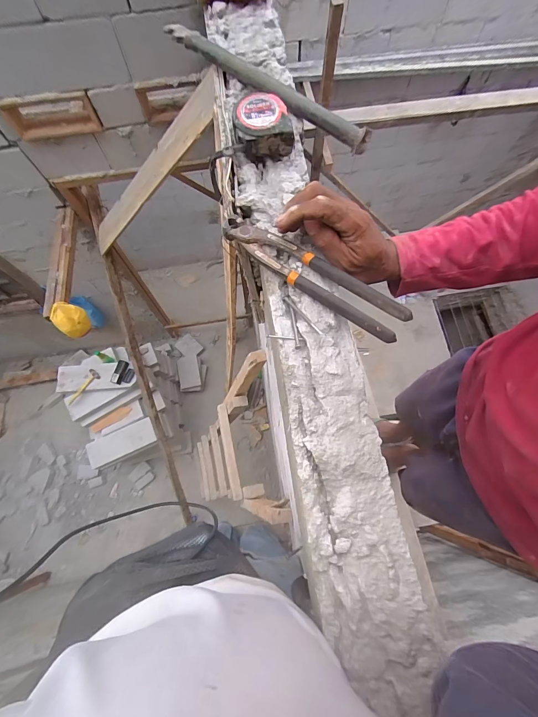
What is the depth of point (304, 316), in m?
0.337
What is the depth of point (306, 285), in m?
0.333
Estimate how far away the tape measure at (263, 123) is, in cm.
39.3
